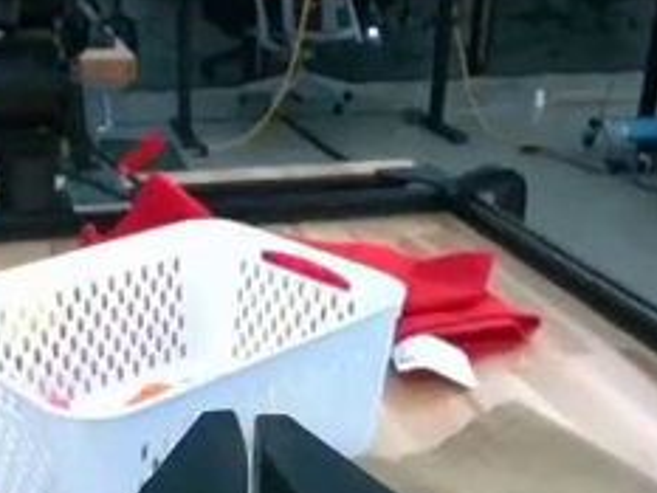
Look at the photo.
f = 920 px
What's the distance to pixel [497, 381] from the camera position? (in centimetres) It's about 54.1 cm away.
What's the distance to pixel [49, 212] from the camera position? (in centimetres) It's about 73.5 cm away.
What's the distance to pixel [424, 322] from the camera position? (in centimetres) It's about 57.8 cm away.
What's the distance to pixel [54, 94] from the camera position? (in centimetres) It's about 69.1 cm away.
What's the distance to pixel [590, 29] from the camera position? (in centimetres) It's about 476.4 cm away.
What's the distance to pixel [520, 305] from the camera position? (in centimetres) It's about 65.0 cm away.
